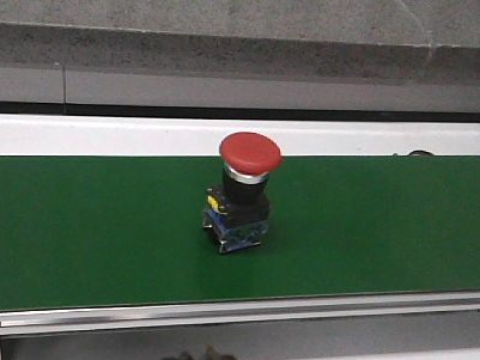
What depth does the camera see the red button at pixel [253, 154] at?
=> Around 34.7 centimetres
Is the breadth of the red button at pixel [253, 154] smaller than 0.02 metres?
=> Nope
